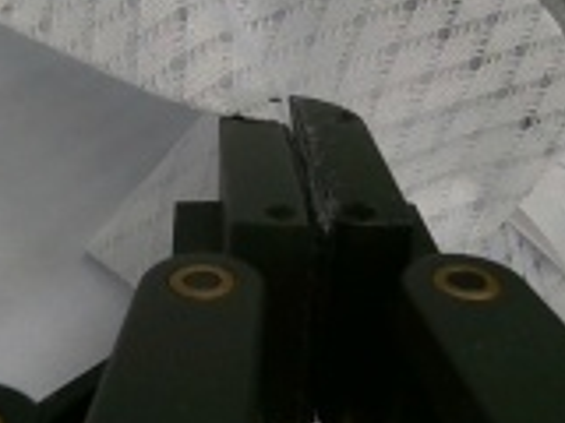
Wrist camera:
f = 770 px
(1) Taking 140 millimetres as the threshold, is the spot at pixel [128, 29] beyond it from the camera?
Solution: no
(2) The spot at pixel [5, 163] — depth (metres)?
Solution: 0.123 metres
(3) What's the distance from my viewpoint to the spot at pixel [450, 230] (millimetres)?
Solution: 128 millimetres
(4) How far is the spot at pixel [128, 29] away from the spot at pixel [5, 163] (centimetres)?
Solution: 3.3 centimetres
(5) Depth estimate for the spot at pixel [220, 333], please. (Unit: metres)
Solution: 0.067 metres
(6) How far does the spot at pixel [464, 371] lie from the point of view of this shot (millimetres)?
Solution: 64 millimetres
